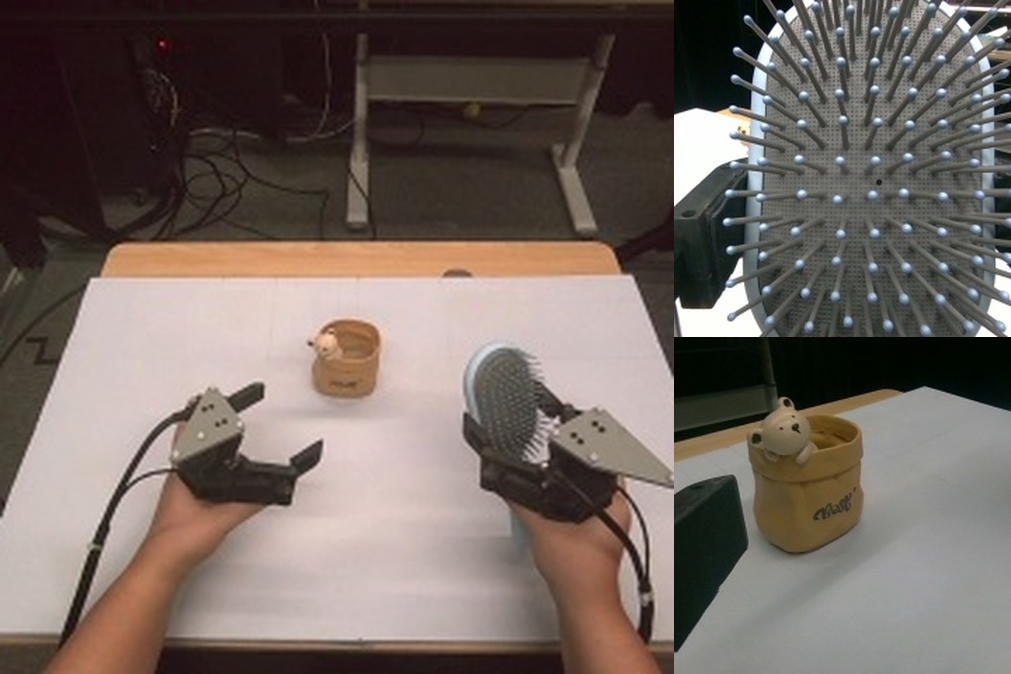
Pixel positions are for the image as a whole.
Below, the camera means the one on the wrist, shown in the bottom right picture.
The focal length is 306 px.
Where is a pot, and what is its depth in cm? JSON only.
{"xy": [806, 485], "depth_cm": 19.3}
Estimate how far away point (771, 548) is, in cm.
22.6
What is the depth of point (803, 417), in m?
0.175
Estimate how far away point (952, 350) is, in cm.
119.7
